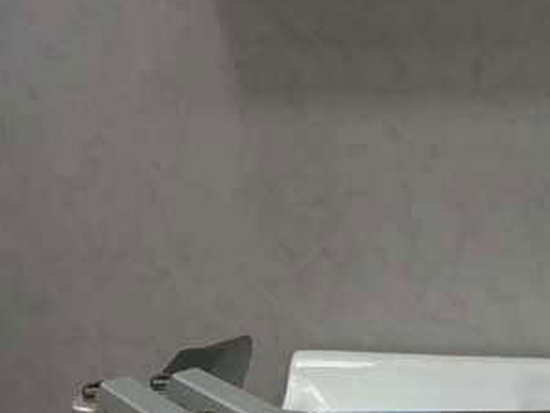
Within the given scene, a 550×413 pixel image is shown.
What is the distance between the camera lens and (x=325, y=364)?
679 mm

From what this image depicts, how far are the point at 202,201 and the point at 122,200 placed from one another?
0.259 ft

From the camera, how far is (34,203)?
2.449 ft

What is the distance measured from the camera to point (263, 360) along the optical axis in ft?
2.395

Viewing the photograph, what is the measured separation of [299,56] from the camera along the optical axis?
644 mm

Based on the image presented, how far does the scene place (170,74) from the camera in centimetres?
67.9

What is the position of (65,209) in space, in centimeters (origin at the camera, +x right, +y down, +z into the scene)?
(-20.0, 0.2, 73.9)

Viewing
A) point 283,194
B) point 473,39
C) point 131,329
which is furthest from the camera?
point 131,329

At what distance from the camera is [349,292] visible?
2.252ft

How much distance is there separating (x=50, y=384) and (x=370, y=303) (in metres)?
0.350

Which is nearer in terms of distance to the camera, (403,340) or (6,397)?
(403,340)

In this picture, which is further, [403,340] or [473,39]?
[403,340]

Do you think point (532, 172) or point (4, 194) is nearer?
point (532, 172)

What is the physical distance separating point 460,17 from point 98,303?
44.8cm

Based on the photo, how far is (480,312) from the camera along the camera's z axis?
65.9 centimetres

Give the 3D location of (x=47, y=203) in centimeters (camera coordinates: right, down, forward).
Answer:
(-21.8, -0.4, 74.3)

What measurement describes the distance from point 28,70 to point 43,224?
149 mm

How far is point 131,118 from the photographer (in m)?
0.699

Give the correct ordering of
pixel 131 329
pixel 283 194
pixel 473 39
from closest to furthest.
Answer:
pixel 473 39
pixel 283 194
pixel 131 329

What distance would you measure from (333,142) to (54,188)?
279 millimetres

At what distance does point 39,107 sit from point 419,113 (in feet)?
1.179

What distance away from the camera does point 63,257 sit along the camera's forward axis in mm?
753

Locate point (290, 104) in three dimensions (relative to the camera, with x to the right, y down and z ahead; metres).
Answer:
(0.016, -0.093, 0.657)
